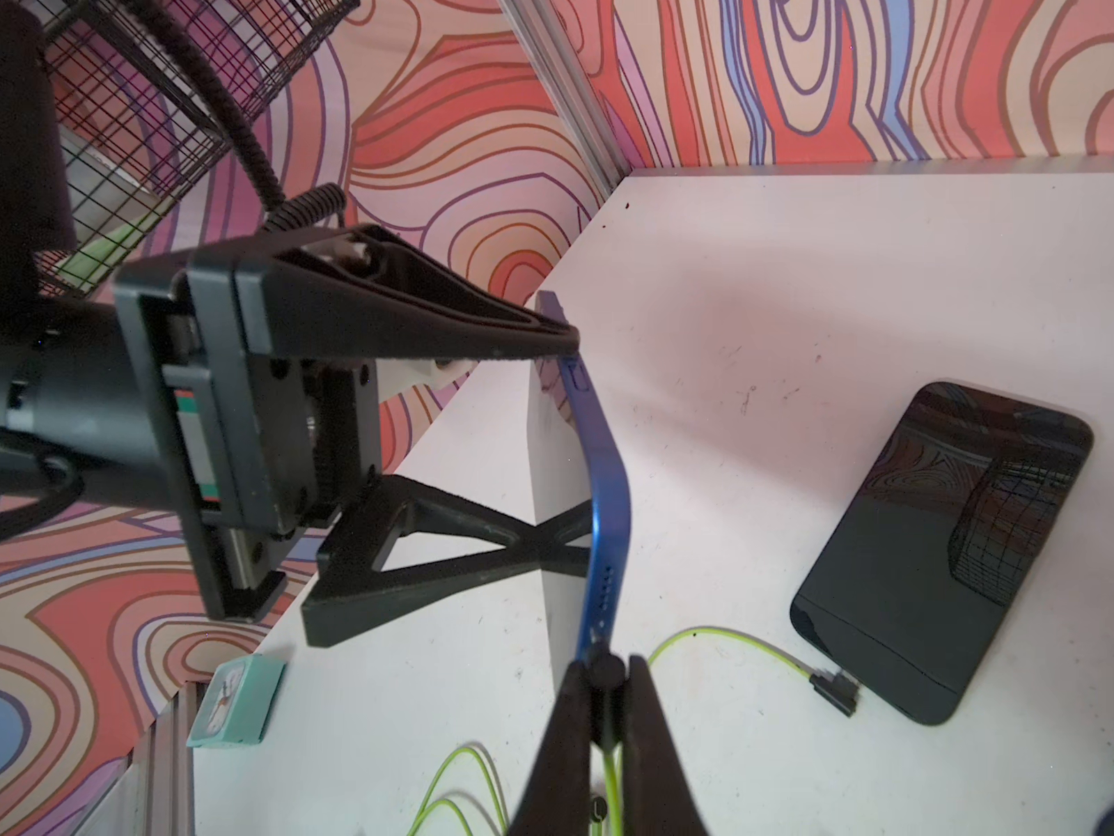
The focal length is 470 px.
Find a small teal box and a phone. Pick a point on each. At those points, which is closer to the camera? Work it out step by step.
Small teal box: pixel (237, 701), depth ≈ 37.9 cm
Phone: pixel (915, 579), depth ≈ 21.9 cm
Comparison: 21.9 < 37.9
Answer: phone
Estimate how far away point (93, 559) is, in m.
0.406
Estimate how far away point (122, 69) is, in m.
0.302
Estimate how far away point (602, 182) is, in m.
0.622
